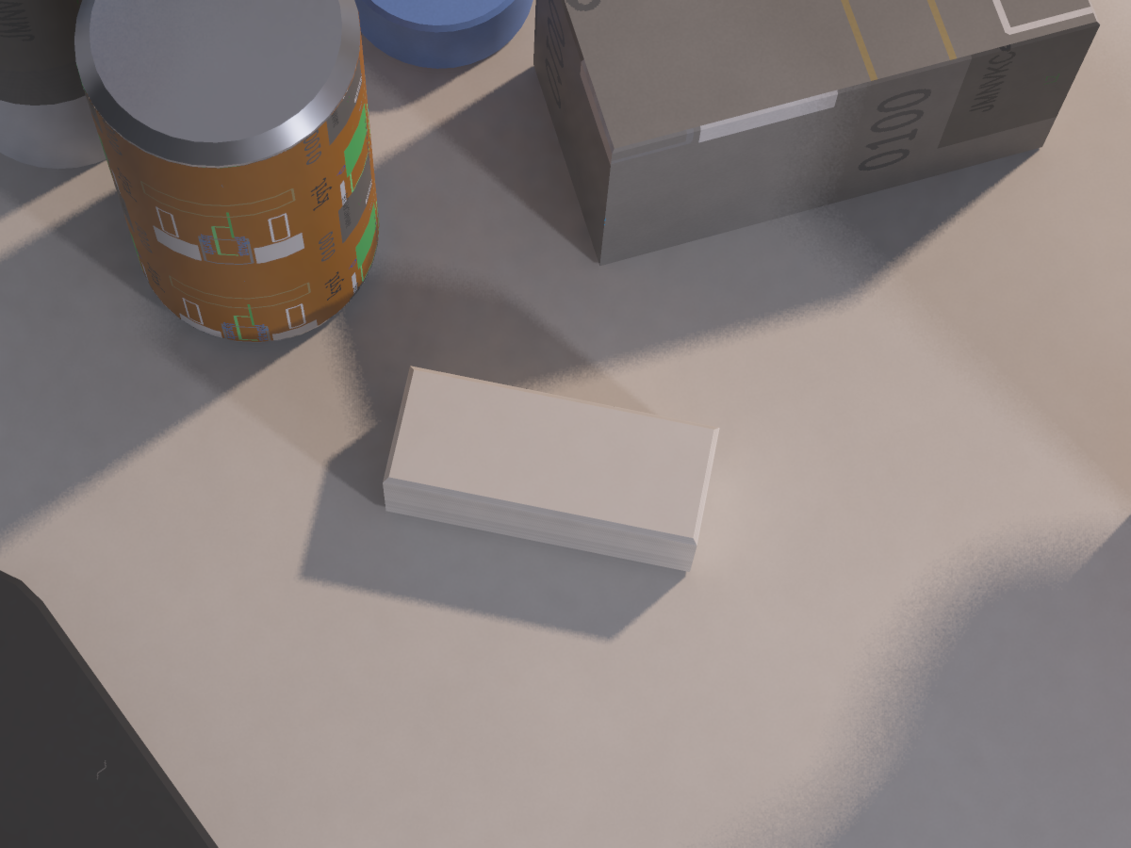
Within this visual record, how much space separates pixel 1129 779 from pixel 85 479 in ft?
0.932

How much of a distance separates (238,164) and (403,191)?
131 millimetres

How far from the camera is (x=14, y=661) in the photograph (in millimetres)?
670

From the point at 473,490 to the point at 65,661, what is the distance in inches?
4.44

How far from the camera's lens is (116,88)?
0.600 meters

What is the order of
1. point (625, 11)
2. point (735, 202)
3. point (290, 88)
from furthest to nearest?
1. point (735, 202)
2. point (625, 11)
3. point (290, 88)

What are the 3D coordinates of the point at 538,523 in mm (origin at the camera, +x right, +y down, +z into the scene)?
(-7, 26, 678)

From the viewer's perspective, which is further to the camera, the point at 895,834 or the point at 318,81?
the point at 895,834

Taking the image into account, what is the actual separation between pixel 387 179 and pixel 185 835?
0.623 ft

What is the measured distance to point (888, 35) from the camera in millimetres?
663

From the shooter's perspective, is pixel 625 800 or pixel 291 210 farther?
pixel 625 800

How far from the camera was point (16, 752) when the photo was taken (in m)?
0.662

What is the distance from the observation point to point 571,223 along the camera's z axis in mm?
724

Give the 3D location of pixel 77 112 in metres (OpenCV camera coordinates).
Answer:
(-0.129, -0.082, 0.696)

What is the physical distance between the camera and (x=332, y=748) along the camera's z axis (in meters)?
0.675

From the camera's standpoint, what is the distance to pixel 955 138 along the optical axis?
0.710m

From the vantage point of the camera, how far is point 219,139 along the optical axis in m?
0.596

